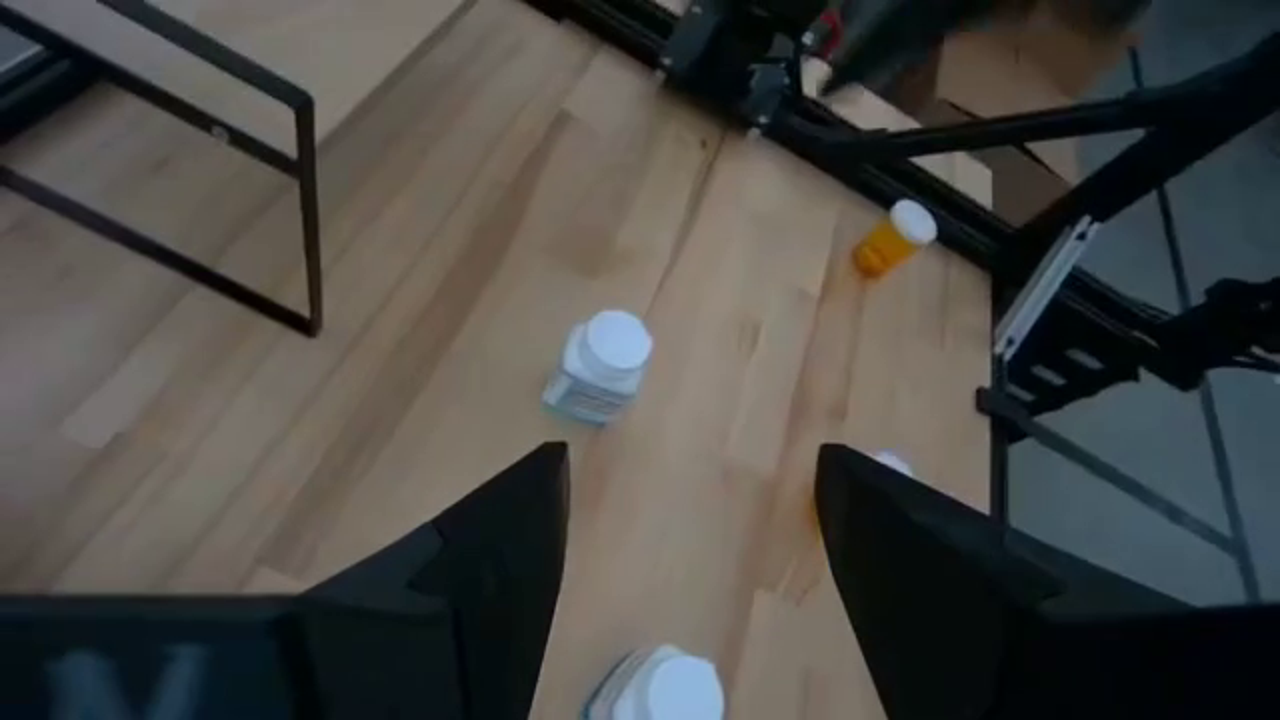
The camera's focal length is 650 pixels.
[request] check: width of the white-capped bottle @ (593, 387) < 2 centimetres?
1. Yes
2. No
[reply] 2
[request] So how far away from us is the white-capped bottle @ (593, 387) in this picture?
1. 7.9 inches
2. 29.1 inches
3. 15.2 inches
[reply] 3
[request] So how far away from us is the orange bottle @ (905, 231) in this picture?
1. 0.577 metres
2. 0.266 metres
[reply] 1
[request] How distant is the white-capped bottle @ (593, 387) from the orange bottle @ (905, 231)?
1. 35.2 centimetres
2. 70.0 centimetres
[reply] 1
